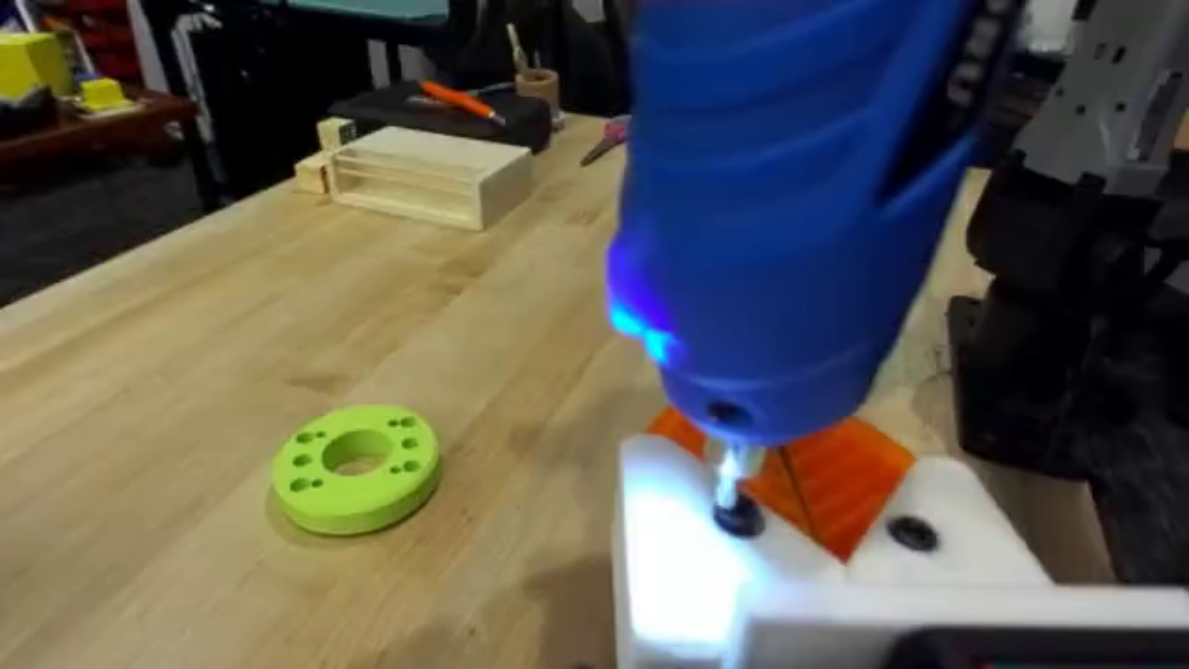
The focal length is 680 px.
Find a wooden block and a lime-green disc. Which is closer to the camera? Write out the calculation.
Wooden block: at (431, 177), depth ≈ 68.2 cm
Lime-green disc: at (340, 500), depth ≈ 34.6 cm
Compare the depths: 34.6 < 68.2
Closer to the camera: lime-green disc
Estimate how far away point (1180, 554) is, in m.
0.345
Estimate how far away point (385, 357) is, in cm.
48.8
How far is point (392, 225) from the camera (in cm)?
68.0
